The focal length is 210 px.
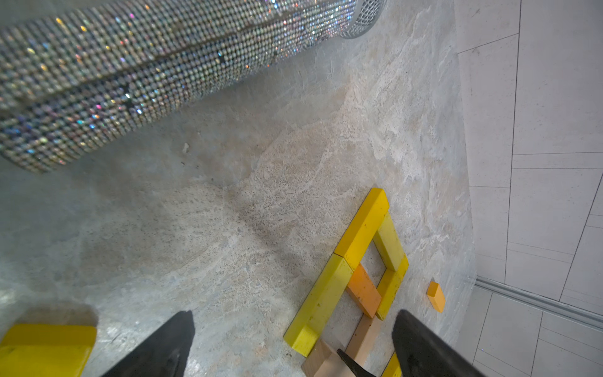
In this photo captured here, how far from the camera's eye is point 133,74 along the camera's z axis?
7.3 cm

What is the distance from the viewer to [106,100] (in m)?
0.071

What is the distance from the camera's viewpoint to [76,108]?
0.067 metres

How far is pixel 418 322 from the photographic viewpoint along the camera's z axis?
0.078 metres

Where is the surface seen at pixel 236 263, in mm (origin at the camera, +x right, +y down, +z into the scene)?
(-39, 43, 148)

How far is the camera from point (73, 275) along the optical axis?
0.097 meters

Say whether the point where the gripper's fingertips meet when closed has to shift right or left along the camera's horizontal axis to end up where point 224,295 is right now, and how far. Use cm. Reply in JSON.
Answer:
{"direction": "left", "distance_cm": 4.7}

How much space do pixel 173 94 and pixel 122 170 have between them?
1.83 inches

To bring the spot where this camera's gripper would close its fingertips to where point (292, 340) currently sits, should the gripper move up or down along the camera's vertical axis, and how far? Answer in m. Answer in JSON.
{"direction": "down", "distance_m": 0.064}

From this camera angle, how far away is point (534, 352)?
63.5 centimetres

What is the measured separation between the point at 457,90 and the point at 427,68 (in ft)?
0.448

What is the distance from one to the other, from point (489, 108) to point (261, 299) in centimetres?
55.2

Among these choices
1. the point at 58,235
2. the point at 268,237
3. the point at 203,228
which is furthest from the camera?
the point at 268,237

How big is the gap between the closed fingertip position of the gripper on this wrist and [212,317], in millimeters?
76

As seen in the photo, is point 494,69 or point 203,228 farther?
point 494,69

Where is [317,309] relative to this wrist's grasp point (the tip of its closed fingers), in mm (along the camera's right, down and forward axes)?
(22, 44, 96)

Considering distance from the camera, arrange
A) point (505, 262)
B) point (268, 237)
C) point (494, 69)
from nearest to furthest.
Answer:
point (268, 237), point (494, 69), point (505, 262)

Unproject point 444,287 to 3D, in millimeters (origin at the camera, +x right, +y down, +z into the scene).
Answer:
(360, 200, 499)

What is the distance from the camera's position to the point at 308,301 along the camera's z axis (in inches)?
7.70

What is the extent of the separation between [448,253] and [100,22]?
60.9 cm

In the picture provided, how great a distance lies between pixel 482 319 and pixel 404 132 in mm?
838

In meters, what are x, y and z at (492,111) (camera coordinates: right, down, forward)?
(0.405, -0.164, 0.425)

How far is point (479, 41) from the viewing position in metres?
0.371

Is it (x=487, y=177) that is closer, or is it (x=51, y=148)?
(x=51, y=148)

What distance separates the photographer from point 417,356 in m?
0.070

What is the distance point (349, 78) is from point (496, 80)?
0.392 meters

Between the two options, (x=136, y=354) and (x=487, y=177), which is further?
(x=487, y=177)
